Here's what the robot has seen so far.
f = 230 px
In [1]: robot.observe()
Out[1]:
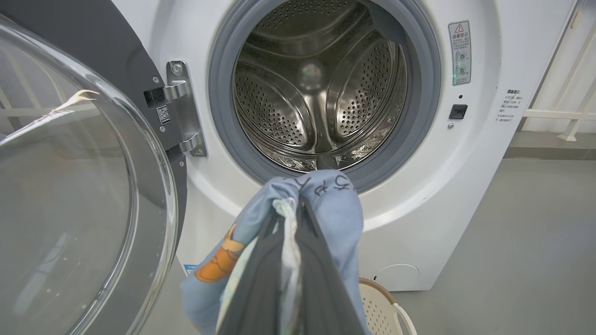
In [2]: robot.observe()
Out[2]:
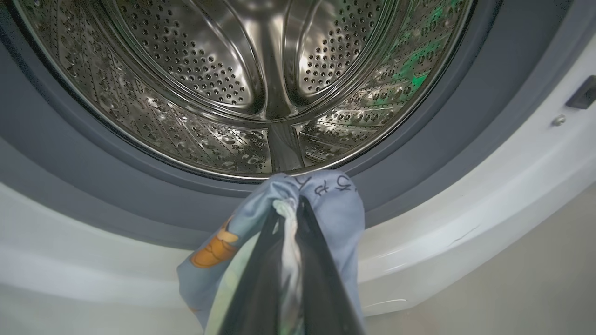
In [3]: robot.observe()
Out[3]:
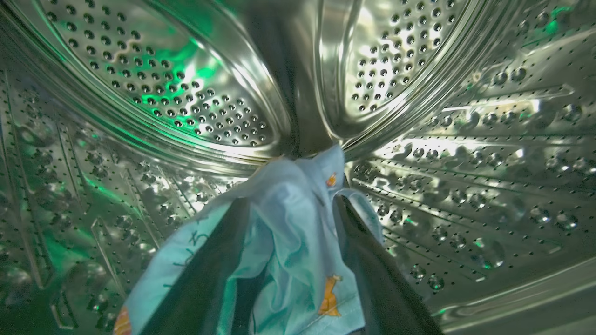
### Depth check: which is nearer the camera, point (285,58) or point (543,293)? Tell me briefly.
Closer: point (543,293)

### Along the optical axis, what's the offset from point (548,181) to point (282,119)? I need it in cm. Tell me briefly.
Roughly 11.5 cm farther from the camera.

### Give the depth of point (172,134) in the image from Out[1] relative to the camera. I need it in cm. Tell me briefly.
Estimated at 27.9 cm.

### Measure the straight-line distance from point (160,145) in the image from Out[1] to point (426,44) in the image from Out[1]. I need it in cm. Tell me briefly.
Straight line: 31.5 cm.

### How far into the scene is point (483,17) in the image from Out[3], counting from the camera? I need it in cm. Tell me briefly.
Estimated at 21.1 cm.

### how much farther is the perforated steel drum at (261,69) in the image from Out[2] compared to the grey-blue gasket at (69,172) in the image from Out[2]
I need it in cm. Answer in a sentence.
The gap is 30.0 cm.

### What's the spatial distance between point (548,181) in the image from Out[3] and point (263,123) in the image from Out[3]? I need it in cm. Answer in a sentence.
I'd say 25.9 cm.

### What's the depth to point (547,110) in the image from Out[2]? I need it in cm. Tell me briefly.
About 13.7 cm.

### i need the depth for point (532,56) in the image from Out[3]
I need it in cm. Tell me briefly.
Roughly 18.6 cm.

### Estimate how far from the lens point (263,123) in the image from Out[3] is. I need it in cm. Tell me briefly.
27.5 cm or so.

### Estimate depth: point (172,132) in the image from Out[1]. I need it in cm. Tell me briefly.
Depth: 27.7 cm.

